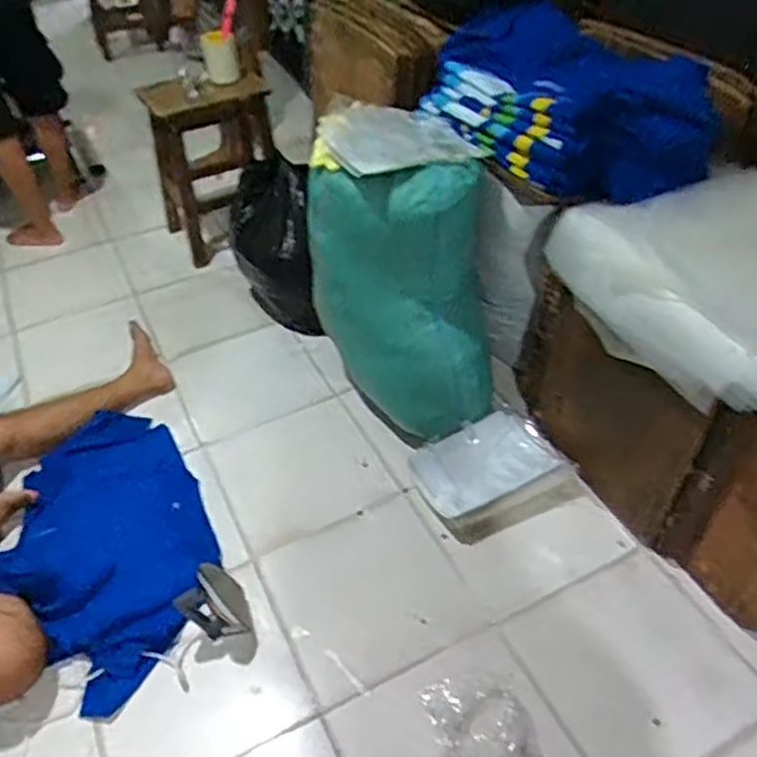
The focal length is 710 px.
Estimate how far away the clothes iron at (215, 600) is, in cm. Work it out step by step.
Opposite edges: (196, 577), (252, 624)
Real size across the line of sight: about 15.2 cm
Size in the image = sqrt((252 - 196)^2 + (624 - 577)^2) = 73 px
Depth = focal length * real size / size in the image = 710 * 15.2 / 73 = 147.8 cm
